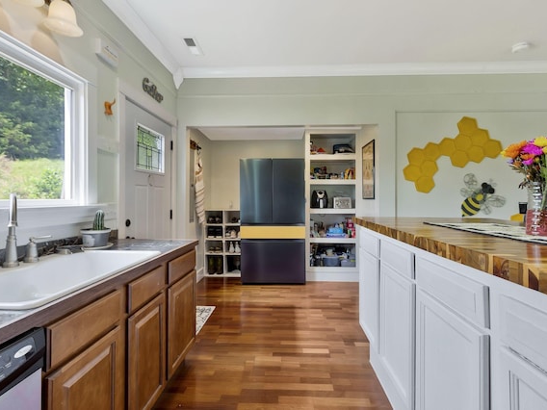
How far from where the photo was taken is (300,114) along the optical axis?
3228mm

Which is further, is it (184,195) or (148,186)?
(184,195)

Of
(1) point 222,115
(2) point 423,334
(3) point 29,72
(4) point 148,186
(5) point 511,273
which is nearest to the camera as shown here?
(5) point 511,273

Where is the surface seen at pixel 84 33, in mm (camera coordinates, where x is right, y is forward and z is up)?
(-1186, 1826, 1079)

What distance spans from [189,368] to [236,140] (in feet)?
11.9

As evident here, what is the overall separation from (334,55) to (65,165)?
2.55m

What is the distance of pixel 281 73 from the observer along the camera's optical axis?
3.18 meters

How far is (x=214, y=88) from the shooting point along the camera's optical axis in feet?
10.7

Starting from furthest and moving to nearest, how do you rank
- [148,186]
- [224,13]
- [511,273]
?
[148,186]
[224,13]
[511,273]

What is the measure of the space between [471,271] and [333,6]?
2.14 metres

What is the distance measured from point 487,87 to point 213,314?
12.5 ft

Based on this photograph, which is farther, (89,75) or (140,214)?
(140,214)

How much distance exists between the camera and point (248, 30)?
247 cm

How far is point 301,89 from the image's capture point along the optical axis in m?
3.21

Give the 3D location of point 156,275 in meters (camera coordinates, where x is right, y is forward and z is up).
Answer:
(-0.58, 1.44, -0.35)

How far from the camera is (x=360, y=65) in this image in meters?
3.11

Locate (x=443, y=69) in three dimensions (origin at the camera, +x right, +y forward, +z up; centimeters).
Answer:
(187, 309, 148)

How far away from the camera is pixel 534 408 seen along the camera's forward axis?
0.61 metres

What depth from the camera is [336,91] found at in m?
3.20

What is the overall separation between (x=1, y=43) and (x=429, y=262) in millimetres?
2103

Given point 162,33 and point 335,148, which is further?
point 335,148

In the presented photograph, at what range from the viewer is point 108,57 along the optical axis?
6.59ft

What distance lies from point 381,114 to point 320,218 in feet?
5.86
